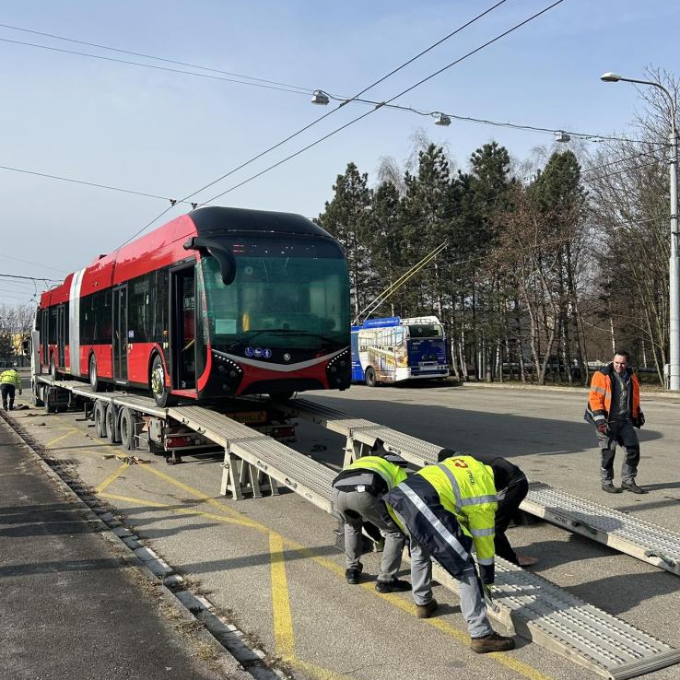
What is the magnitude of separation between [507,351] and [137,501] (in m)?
32.0

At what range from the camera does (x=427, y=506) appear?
4181 mm

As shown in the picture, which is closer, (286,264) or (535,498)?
(535,498)

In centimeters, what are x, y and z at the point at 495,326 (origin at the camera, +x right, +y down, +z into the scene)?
(830, -72, 3741)

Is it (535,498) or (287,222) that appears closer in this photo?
(535,498)

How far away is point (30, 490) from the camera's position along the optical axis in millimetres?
9316

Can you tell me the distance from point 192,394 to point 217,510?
8.66 feet

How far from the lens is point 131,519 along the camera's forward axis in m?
7.69

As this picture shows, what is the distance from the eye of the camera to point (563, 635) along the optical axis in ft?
13.7

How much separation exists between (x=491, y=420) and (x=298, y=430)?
436cm

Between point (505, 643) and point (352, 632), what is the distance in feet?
3.20

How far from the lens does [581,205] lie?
33411mm

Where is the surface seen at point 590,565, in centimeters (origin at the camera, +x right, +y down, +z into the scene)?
(206, 185, 577)

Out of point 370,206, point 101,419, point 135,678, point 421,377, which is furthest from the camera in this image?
point 370,206

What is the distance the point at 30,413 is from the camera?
2257 centimetres

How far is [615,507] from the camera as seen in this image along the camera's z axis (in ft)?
24.6

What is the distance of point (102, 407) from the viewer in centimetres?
1474

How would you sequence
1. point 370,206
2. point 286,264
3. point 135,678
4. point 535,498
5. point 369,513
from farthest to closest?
point 370,206
point 286,264
point 535,498
point 369,513
point 135,678

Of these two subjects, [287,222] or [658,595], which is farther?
[287,222]

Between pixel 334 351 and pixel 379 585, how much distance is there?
539 centimetres

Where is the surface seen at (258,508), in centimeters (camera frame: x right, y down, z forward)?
(-94, 193, 800)

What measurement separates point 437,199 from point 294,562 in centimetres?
3897

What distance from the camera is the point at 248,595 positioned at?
5.25 meters
